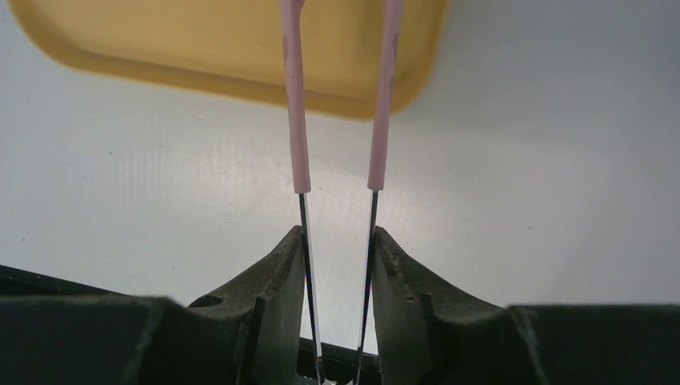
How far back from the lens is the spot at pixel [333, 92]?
Somewhere near 19 cm.
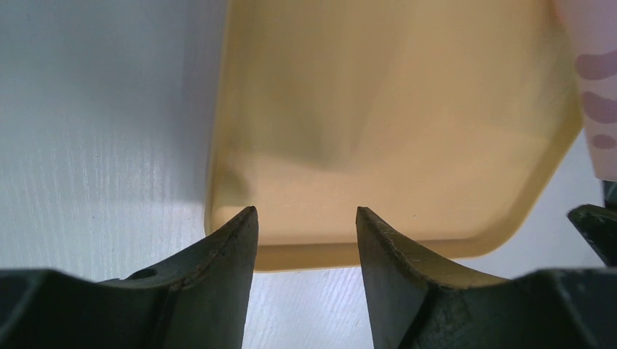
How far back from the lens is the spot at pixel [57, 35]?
Somewhere near 11 cm.
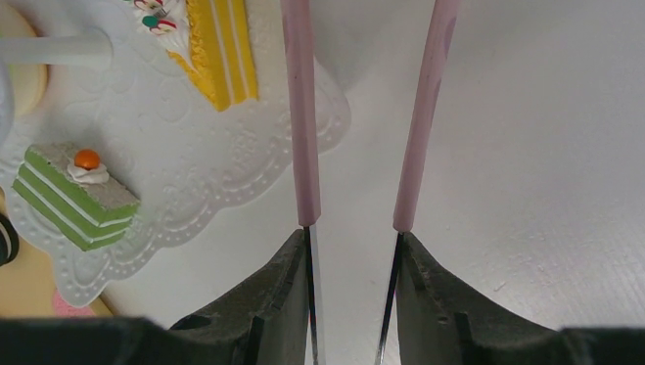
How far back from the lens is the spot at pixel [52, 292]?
Somewhere near 34 cm.
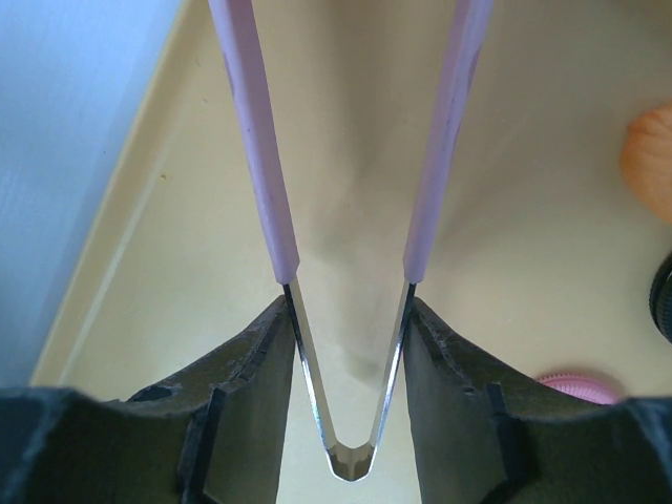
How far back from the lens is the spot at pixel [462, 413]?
Somewhere near 7 cm.
